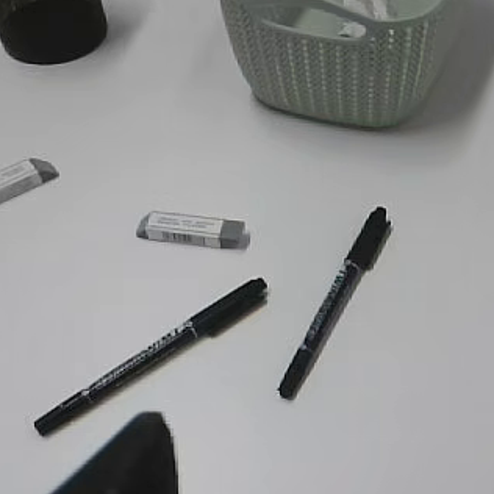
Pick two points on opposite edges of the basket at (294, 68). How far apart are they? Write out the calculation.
Real size ≈ 14.0 cm
Opposite edges: (232, 45), (451, 45)
Size in the image = 451 - 232 = 219 px
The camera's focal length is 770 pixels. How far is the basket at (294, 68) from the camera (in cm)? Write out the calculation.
Depth = focal length · real size / size in the image = 770 · 14.0 / 219 = 49.2 cm
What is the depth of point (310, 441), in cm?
37.5
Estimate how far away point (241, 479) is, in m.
0.363
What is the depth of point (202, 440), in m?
0.376
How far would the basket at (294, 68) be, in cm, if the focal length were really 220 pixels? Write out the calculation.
Depth = focal length · real size / size in the image = 220 · 14.0 / 219 = 14.1 cm
